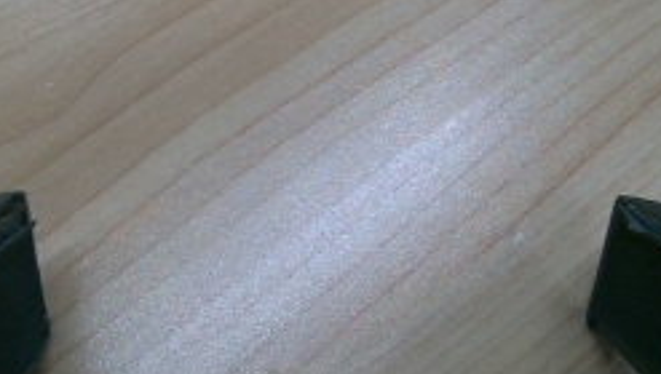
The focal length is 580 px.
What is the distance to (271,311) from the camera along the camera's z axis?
0.319ft

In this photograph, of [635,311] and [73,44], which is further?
[73,44]

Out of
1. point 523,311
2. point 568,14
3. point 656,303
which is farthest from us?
point 568,14

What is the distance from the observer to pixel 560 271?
0.11 m

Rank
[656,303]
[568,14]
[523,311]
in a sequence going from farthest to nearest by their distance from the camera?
1. [568,14]
2. [523,311]
3. [656,303]

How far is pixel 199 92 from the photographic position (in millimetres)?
116

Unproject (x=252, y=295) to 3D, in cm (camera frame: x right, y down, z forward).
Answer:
(-1.3, 1.9, 9.8)

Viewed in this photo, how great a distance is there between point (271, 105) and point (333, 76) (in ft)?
0.05

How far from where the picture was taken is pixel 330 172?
11.1cm

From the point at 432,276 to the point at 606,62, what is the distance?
0.06 metres

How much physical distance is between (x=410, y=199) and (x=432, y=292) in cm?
1.8

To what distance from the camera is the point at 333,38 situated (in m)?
0.13

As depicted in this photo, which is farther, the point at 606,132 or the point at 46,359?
the point at 606,132

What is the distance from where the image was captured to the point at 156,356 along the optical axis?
0.09 meters

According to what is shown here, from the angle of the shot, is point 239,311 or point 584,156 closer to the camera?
point 239,311

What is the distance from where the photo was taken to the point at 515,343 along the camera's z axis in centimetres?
10.0

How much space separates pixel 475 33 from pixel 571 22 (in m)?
0.02

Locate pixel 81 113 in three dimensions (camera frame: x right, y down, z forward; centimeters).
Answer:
(-4.9, -1.4, 11.1)

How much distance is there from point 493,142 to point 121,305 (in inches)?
3.01

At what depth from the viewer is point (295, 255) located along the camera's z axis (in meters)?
0.10

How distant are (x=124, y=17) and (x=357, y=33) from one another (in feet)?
0.16

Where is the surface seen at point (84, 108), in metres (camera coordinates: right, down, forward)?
(-0.048, -0.015, 0.111)

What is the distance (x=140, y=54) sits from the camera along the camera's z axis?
0.12m
